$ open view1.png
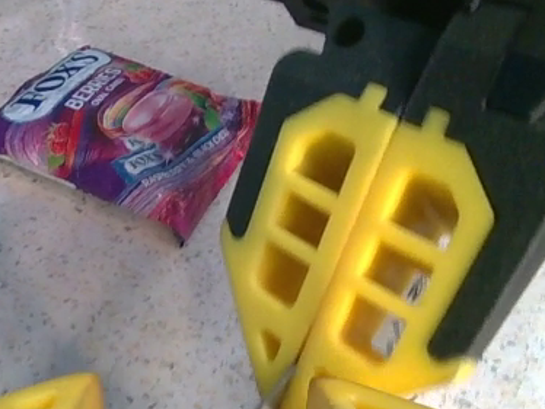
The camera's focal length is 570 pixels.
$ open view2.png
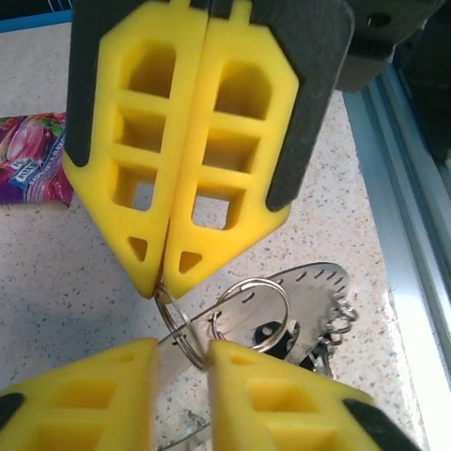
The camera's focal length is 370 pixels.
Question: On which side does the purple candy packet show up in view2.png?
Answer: left

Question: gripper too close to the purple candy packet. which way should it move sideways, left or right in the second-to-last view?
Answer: right

